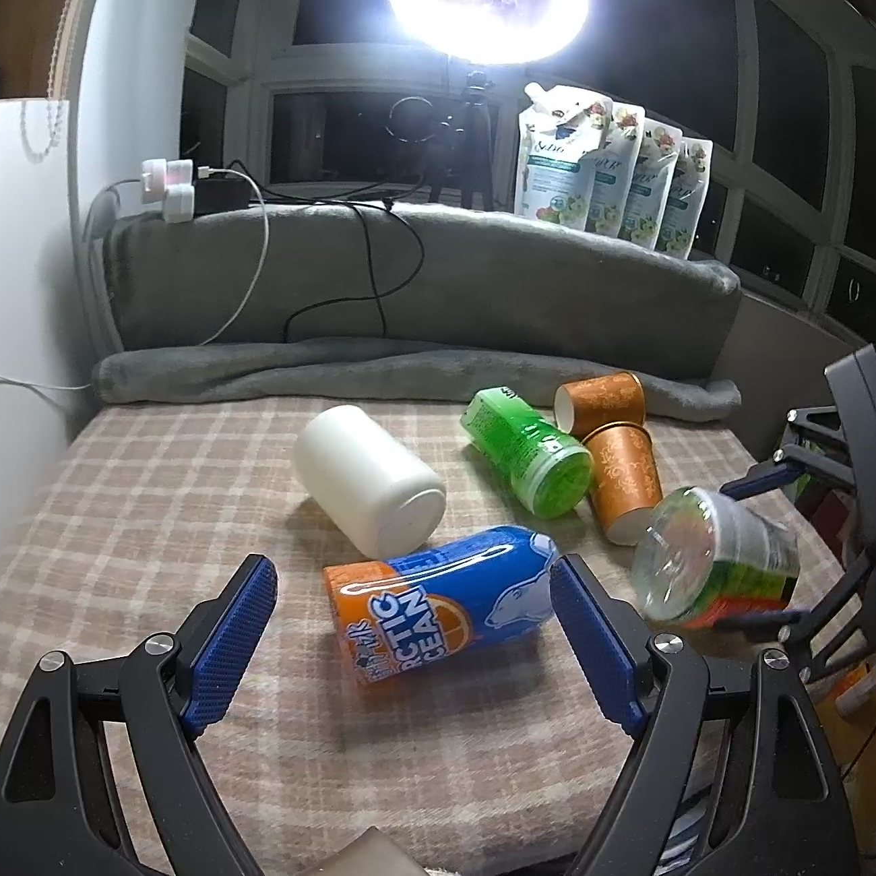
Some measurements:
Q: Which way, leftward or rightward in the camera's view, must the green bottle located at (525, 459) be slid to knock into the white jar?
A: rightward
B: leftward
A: B
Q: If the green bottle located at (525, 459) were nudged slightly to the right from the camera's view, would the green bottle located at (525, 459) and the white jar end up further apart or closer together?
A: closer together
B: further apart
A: B
